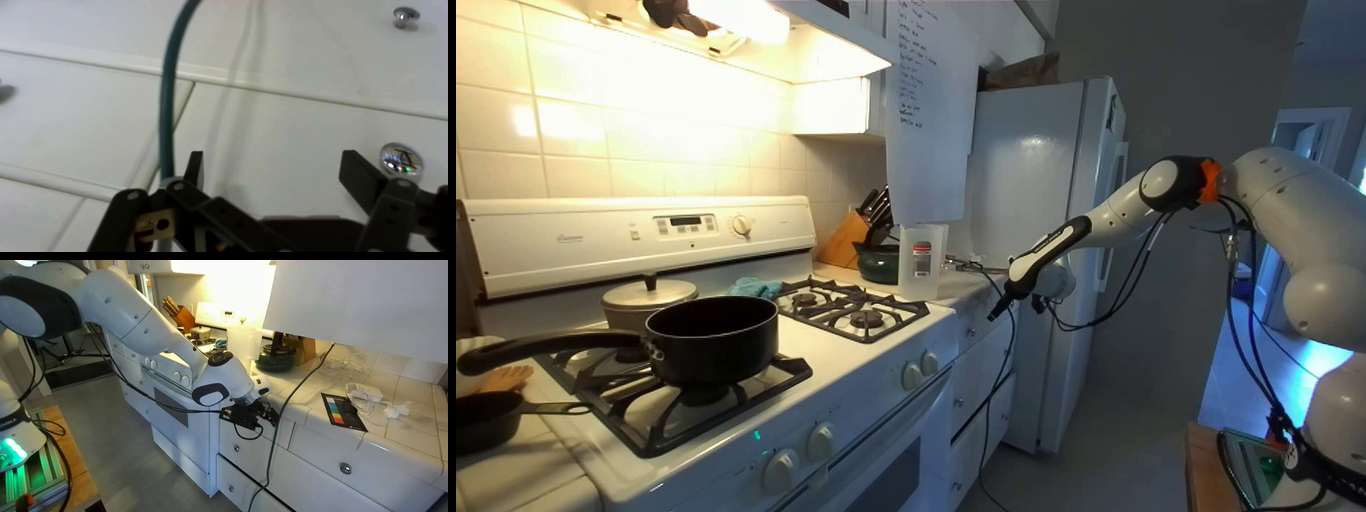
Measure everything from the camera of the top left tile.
Measure how far the closed drawer @ (297, 130) and the spot at (296, 69) are from each other.
(a) 87 mm (b) 262 mm (c) 151 mm
(a)

Measure how far the spot at (70, 127) and the spot at (15, 40) are from each other.
(a) 118 mm (b) 177 mm
(b)

Measure how far the spot at (381, 64) and the spot at (419, 120) are from each other.
(a) 28 mm (b) 86 mm (c) 151 mm (d) 49 mm
(b)

Measure how far the spot at (111, 69) and the spot at (352, 47) are from each other.
(a) 65 mm (b) 31 mm (c) 295 mm (d) 139 mm
(c)

What's the depth of the spot at (111, 69) in this frame?
(a) 294 mm (b) 518 mm
(a)

What is the depth value of the spot at (70, 127)?
(a) 1039 mm (b) 244 mm (c) 504 mm
(b)

Which one is farther, camera-wise: the spot at (352, 47) or the spot at (419, 120)?
(a) the spot at (352, 47) (b) the spot at (419, 120)
(a)

Quick sanity check: the spot at (296, 69) more than 700 mm out from the camera?
(a) No (b) Yes
(a)

